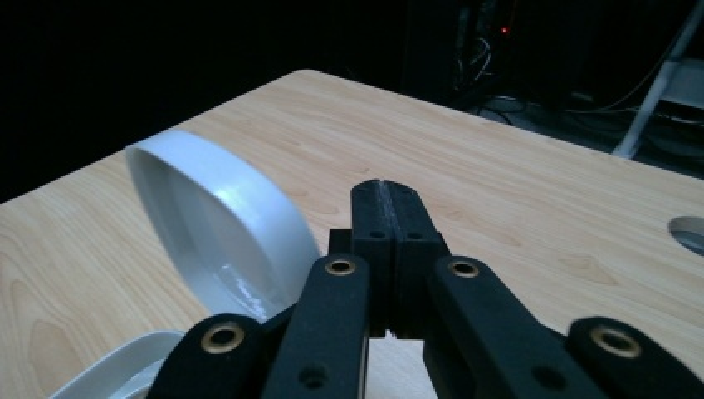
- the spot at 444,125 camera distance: 0.445 metres.
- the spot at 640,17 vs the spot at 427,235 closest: The spot at 427,235.
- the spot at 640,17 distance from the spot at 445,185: 1.631 metres.
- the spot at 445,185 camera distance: 0.358 metres.
